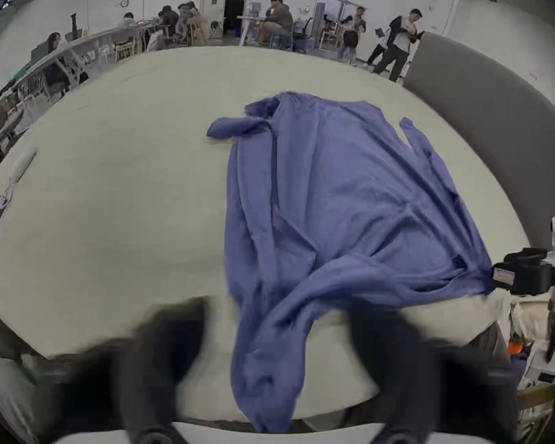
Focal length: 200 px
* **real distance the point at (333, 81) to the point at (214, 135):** 58.3 centimeters
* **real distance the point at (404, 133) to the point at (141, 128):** 62.2 centimeters
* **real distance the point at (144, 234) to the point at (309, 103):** 41.1 centimeters
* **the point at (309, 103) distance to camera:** 38.7 centimeters
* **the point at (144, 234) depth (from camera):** 17.8 centimeters
